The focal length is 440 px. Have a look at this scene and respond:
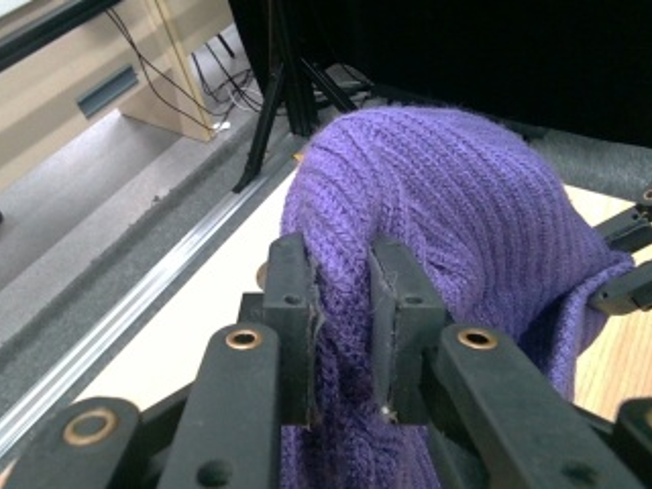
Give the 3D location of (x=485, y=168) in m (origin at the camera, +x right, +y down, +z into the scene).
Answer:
(0.045, -0.022, 0.130)

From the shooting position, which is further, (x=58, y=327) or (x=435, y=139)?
(x=58, y=327)

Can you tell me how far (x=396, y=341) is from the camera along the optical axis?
0.08m

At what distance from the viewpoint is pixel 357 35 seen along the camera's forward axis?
1464 mm

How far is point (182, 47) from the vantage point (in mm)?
1374

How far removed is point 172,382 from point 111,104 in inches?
45.14

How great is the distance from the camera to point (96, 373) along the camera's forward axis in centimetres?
106.8

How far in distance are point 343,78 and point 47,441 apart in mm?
1766

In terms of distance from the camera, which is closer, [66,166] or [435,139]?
[435,139]

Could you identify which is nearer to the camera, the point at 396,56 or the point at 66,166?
the point at 396,56

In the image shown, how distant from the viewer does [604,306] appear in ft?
0.69

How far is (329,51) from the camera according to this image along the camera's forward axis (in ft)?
5.25

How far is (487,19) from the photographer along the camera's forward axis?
3.736ft

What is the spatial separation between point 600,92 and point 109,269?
4.537 ft

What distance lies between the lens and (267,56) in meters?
1.51

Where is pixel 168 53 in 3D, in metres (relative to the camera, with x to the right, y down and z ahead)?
(-0.503, -0.607, 1.368)

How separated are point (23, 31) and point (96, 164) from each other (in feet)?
3.22

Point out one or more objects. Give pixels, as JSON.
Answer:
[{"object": "beanie", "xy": [457, 204]}]
